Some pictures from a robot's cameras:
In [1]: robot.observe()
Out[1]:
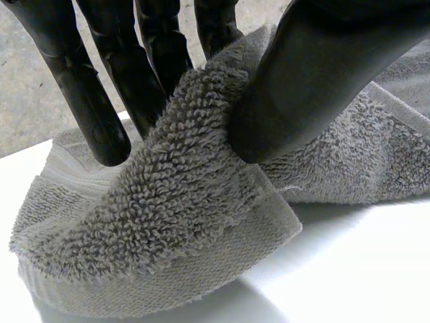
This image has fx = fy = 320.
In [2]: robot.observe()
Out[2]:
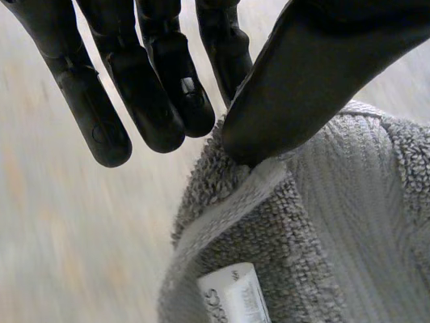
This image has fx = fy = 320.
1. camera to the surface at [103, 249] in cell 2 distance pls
42.6 centimeters or so.
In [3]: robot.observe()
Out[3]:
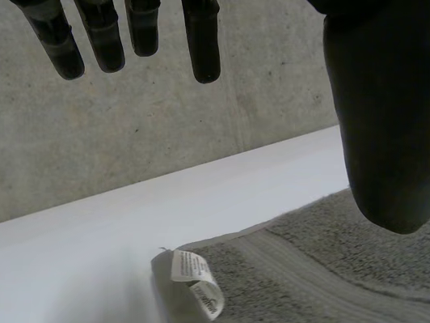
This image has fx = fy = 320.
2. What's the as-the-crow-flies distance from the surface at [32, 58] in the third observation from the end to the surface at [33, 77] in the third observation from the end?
Around 3.4 centimeters.
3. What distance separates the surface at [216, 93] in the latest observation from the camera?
About 65.4 centimeters.
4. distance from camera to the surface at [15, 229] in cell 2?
Approximately 40.2 centimeters.
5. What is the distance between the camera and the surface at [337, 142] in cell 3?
The camera is 62.3 centimeters from the surface at [337, 142] in cell 3.
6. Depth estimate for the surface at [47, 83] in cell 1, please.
57.3 centimeters from the camera.
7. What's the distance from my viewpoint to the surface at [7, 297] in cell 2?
Roughly 38.0 centimeters.
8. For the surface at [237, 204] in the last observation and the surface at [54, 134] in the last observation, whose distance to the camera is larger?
The farther one is the surface at [54, 134] in the last observation.
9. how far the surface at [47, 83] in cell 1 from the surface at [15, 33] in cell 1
That's roughly 9.5 centimeters.
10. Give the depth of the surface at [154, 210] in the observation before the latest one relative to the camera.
I'd say 45.8 centimeters.
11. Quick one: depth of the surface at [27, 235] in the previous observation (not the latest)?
Looks like 40.4 centimeters.
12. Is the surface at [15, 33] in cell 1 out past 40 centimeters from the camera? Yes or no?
Yes
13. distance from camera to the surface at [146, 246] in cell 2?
About 44.4 centimeters.
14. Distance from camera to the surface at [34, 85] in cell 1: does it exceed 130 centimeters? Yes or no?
No
